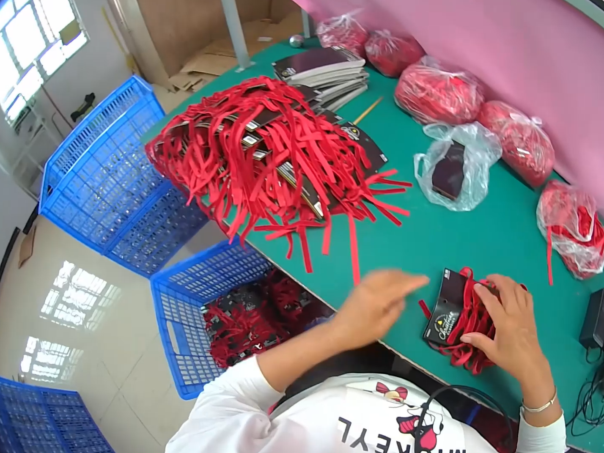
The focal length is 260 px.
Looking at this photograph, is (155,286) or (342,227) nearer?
(342,227)

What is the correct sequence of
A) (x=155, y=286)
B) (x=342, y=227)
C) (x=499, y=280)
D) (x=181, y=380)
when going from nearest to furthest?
(x=499, y=280)
(x=342, y=227)
(x=181, y=380)
(x=155, y=286)

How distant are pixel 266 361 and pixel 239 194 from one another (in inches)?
12.87

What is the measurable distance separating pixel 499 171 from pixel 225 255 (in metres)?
1.01

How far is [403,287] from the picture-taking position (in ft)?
1.05

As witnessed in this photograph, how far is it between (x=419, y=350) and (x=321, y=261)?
230 millimetres

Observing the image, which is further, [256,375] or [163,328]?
[163,328]

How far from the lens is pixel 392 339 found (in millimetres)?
376

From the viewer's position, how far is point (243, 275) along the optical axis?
1.30 m

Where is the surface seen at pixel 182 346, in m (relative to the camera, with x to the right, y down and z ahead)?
(-0.554, 0.523, 0.987)

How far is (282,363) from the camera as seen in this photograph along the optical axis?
346 mm

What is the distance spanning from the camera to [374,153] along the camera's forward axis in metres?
0.54

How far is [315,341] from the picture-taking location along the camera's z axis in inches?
13.32

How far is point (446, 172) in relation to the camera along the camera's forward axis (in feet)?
1.95

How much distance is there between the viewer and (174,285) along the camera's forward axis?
1.14 m

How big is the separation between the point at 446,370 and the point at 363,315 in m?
0.20

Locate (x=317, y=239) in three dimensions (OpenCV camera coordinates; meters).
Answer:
(0.027, 0.024, 0.468)

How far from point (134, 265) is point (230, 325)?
93.2 centimetres

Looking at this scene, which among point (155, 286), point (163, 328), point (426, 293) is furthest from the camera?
point (155, 286)

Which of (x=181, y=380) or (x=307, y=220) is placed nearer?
(x=307, y=220)

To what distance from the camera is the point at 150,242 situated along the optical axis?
152.9cm

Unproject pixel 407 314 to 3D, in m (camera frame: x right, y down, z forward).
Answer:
(0.171, 0.148, 0.387)

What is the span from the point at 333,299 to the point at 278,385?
6.74 inches
